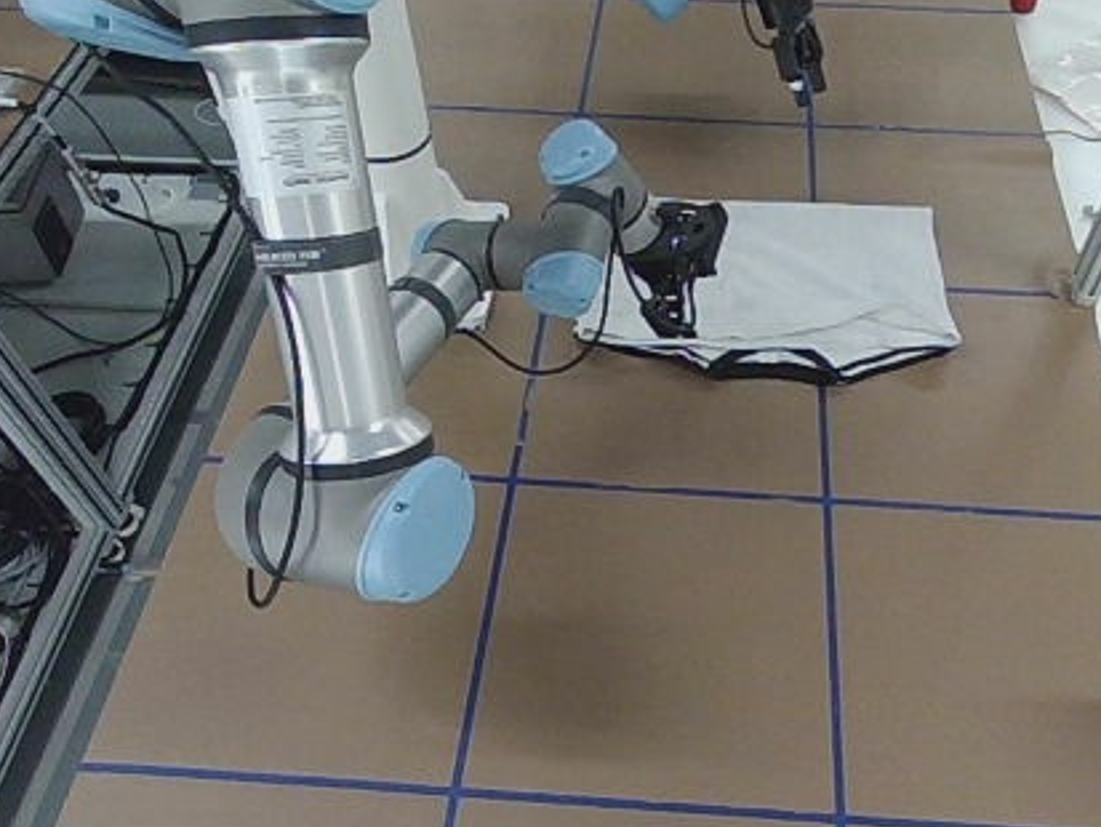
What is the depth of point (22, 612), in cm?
195.7
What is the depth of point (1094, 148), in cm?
183.8
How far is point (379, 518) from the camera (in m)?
0.722
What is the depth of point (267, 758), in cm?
104.3
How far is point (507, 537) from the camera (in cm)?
120.9
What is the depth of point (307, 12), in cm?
60.4
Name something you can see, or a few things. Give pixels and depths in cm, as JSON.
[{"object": "aluminium frame rack", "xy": [11, 412], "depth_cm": 179.5}]
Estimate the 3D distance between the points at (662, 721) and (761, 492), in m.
0.336
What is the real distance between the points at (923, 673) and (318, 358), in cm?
73.7
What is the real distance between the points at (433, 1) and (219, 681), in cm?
145.7
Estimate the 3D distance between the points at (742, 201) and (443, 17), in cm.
78.2
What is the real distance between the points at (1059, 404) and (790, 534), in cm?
43.9
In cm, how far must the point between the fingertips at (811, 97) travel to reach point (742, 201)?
18.1
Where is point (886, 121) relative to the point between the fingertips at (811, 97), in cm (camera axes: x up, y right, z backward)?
5.5, 16.9, -22.8
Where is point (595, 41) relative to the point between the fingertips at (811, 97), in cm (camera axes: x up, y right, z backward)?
26.2, -34.3, -36.9
